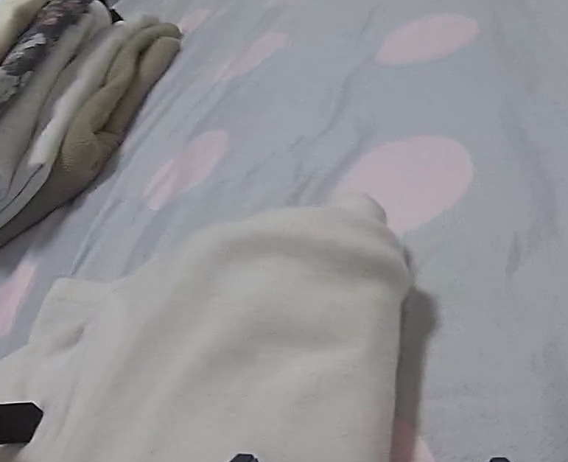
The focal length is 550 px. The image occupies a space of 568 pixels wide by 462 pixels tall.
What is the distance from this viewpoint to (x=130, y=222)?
37.6 centimetres

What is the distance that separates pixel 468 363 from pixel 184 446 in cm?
10.2

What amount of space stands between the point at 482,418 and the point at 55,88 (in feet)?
1.544

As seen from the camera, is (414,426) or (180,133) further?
(180,133)

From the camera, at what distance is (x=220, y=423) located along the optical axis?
172mm

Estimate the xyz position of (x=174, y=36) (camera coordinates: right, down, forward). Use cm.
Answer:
(-14.0, -24.3, 65.1)

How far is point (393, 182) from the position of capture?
26.8cm

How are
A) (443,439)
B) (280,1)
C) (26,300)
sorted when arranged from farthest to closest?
(280,1), (26,300), (443,439)

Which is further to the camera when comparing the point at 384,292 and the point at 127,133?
the point at 127,133

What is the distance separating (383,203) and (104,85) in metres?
0.359

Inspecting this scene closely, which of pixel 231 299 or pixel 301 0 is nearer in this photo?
pixel 231 299

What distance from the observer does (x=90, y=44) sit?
543 mm

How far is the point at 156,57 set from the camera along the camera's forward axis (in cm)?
57.7

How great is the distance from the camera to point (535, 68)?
0.283m

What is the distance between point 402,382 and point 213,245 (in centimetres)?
8.5

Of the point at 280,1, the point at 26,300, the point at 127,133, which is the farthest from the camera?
the point at 280,1

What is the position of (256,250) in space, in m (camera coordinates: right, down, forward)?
(-0.010, 0.006, 0.193)

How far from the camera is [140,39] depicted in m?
0.580

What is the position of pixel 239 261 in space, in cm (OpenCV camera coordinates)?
(-1.6, 1.1, 19.5)

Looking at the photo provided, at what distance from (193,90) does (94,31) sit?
178mm

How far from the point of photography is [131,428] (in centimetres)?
18.7

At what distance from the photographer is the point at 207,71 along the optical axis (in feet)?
1.677

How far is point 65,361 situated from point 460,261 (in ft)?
0.588
